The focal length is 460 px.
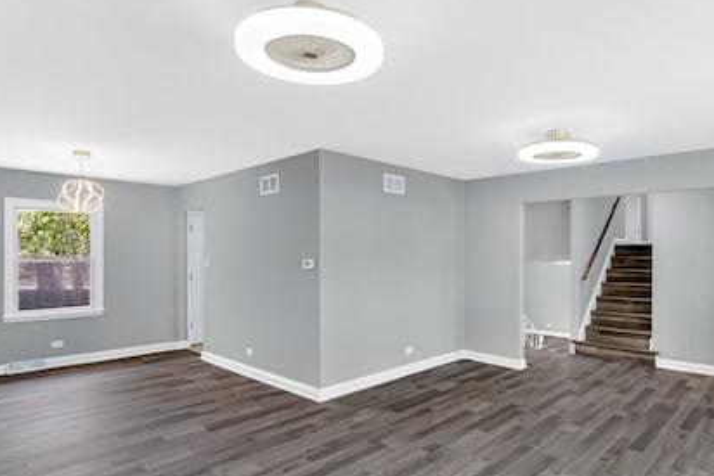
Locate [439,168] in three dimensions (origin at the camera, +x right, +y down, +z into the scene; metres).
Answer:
(1.01, -0.83, 5.57)

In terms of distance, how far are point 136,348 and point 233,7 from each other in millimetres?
6023

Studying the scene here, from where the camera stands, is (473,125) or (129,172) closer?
(473,125)

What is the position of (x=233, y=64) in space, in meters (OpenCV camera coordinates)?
(-0.67, -0.94, 2.59)

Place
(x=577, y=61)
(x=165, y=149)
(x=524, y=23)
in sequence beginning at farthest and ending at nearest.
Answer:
(x=165, y=149) > (x=577, y=61) > (x=524, y=23)

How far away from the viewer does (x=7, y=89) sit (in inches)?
119

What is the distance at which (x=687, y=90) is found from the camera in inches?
109

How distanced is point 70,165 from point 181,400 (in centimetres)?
308

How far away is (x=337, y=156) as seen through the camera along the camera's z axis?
187 inches

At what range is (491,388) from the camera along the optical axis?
4870 mm

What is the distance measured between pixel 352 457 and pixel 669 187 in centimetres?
398

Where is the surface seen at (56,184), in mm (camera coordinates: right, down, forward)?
(-3828, -679, 6158)

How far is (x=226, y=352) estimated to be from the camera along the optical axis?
5.94 m

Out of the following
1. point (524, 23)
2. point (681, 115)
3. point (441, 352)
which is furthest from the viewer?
point (441, 352)

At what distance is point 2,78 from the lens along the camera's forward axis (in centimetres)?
284

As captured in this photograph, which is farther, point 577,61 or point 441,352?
point 441,352

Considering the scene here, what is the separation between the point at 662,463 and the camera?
10.0 feet

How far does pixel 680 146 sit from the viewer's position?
4.17 meters

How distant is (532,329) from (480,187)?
3.00 metres

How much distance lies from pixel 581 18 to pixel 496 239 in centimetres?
422

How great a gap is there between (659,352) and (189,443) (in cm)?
560

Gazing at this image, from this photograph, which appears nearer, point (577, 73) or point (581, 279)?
point (577, 73)

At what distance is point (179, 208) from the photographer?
23.6 feet
